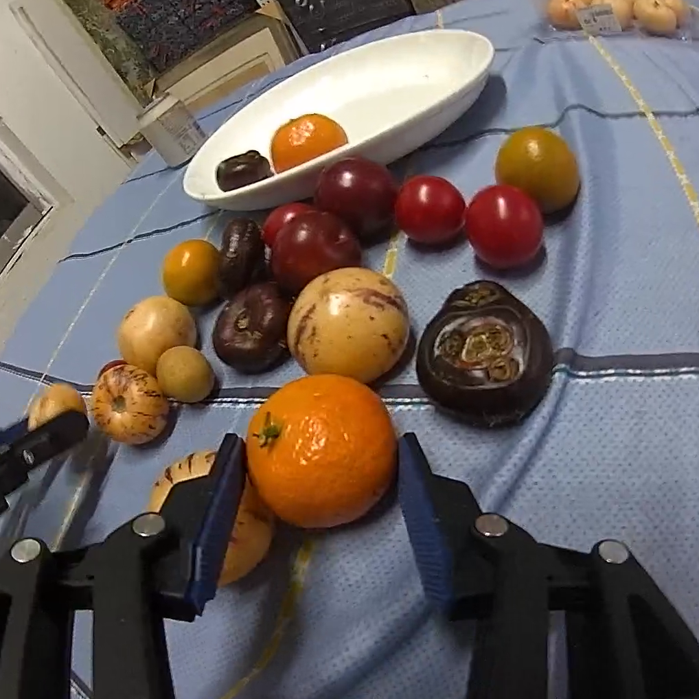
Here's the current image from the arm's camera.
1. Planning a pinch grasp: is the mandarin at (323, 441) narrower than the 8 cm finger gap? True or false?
true
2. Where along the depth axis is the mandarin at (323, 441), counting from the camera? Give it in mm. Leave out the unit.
104
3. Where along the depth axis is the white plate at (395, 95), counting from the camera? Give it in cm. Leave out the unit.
30.2
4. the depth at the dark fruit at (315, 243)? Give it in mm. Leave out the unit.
169
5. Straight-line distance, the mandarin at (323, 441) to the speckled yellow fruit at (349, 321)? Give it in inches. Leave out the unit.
1.9
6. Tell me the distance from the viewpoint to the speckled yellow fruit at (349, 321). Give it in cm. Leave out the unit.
13.8
